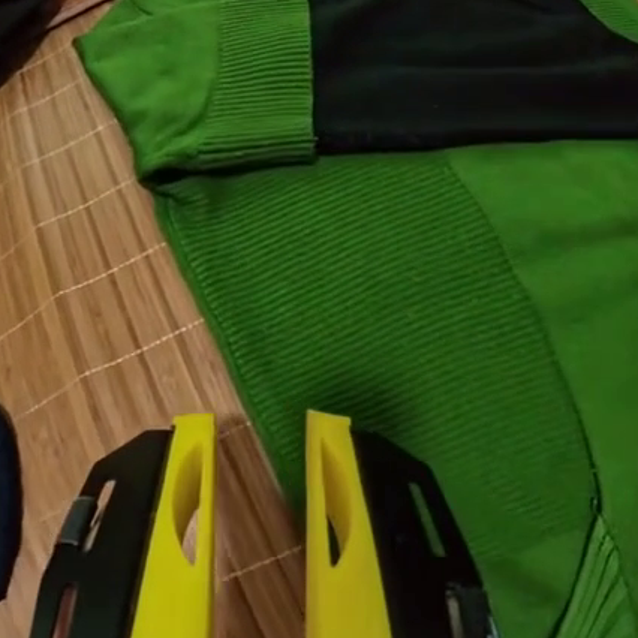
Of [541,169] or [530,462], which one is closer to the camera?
[530,462]

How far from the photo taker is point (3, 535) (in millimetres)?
165

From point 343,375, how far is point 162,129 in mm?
175

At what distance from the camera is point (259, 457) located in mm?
192

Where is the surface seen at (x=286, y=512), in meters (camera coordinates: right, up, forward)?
(-0.014, -0.090, 0.183)

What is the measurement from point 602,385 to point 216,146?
24.2 cm

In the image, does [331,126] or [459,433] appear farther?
[331,126]

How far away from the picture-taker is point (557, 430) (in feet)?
0.636

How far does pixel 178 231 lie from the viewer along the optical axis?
22.5cm

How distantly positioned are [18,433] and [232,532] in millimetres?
137

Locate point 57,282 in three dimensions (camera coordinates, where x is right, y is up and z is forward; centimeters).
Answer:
(-15.1, 2.9, 22.2)

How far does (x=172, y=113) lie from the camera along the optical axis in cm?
23.6

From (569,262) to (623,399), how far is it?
8.0 centimetres

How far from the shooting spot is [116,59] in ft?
0.855

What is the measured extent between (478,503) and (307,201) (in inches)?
6.98

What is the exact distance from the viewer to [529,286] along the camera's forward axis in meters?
0.219

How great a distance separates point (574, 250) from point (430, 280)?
94mm

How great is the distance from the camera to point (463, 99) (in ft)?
0.819

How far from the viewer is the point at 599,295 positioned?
0.715 ft

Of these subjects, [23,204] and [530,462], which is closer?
[530,462]

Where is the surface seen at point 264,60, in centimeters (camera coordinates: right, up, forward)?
(-2.8, 16.4, 24.5)
